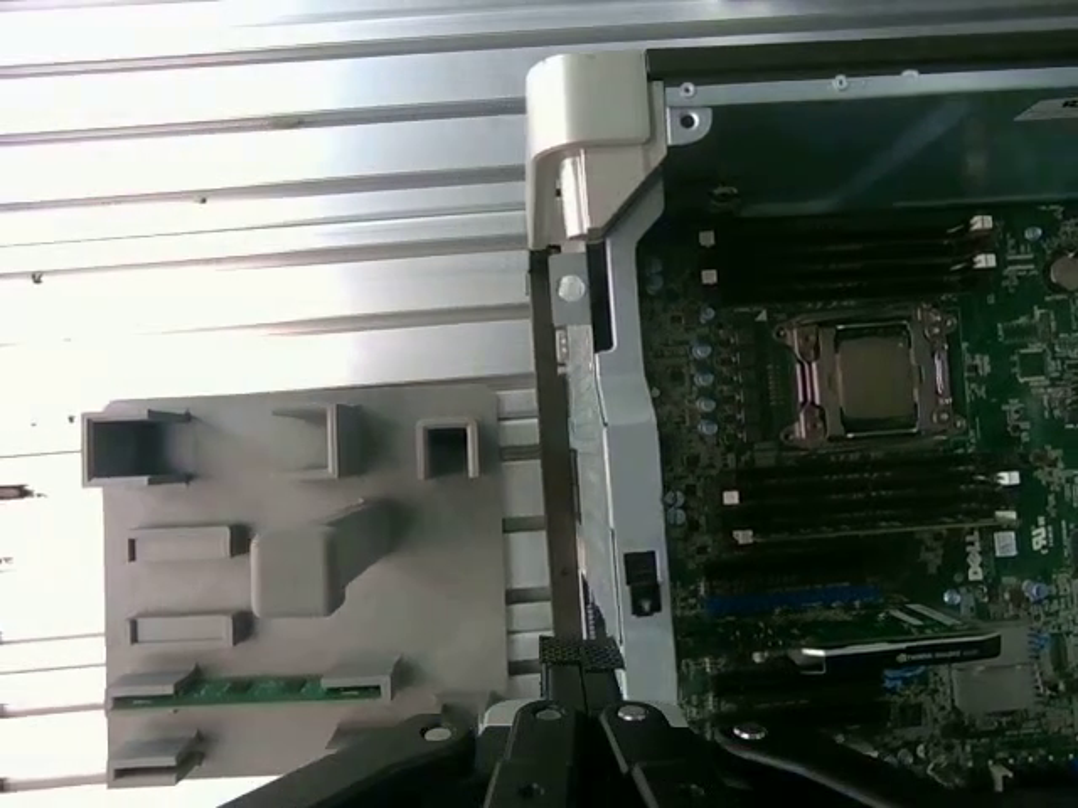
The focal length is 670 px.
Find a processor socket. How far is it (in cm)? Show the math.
Pixel: (869, 366)
Endpoints: (796, 383), (949, 370)
Apparent span = sqrt((949 - 796)^2 + (383 - 370)^2) = 154 px
True span ≈ 8.4 cm
Depth = focal length * true span / apparent span = 670 * 8.4 / 154 = 36.5 cm
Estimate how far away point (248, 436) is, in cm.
36.4
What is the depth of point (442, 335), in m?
0.376
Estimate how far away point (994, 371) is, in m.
0.363
